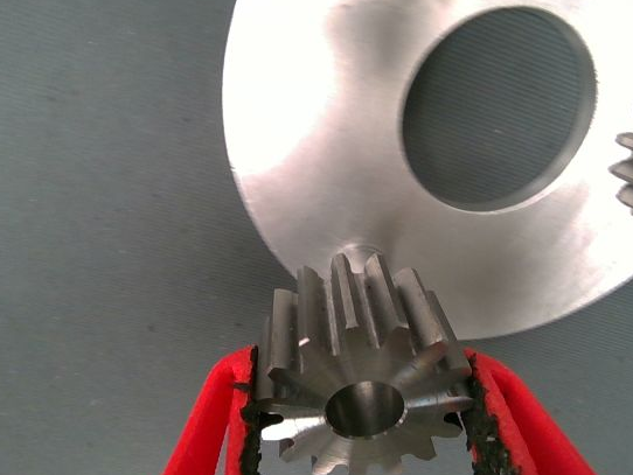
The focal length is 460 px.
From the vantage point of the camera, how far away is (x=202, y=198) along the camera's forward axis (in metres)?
0.134

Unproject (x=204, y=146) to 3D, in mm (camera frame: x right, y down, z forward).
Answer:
(-31, -25, 127)

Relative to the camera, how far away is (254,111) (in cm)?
11.7

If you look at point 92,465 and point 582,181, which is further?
point 92,465

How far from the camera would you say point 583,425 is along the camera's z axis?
0.592ft

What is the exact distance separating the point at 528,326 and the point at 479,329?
0.055 feet

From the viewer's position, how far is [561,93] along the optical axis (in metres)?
0.127

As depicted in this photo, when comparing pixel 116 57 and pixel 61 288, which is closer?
pixel 116 57

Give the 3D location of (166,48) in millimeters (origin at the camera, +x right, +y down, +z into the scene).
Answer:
(-38, -48, 117)

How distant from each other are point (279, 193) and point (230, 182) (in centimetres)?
1.6

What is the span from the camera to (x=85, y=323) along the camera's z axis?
0.149 m

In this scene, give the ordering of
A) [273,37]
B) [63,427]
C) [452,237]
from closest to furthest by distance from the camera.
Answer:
[273,37], [452,237], [63,427]

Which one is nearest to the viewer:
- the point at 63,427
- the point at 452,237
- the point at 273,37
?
the point at 273,37

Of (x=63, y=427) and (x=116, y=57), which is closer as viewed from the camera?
(x=116, y=57)

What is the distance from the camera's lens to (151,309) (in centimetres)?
14.8

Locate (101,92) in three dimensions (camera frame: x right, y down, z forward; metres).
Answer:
(-0.057, -0.038, 0.121)

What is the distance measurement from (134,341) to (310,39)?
0.111 metres

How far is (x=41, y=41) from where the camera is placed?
0.115 meters

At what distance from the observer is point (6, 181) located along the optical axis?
0.129 m

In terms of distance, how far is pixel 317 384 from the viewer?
81 mm

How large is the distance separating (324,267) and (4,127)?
3.77 inches

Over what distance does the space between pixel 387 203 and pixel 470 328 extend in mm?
53

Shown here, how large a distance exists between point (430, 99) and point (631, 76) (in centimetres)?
5.1
